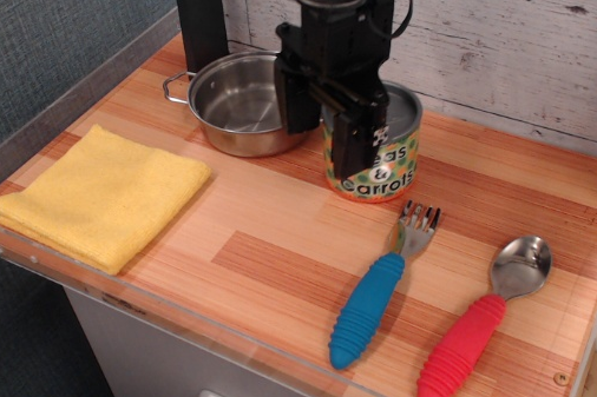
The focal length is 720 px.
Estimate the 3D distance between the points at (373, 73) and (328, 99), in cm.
3.5
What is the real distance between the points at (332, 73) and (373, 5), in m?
0.043
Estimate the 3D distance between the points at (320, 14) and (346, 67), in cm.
3.6
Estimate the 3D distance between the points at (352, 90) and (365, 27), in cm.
3.7
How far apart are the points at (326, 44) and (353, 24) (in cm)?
1.8
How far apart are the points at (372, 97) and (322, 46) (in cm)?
4.1
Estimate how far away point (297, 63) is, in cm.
44.3
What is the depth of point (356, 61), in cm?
40.8
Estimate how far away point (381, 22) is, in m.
0.402
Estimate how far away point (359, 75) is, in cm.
40.0
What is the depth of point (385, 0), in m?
0.394
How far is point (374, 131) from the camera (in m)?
0.396
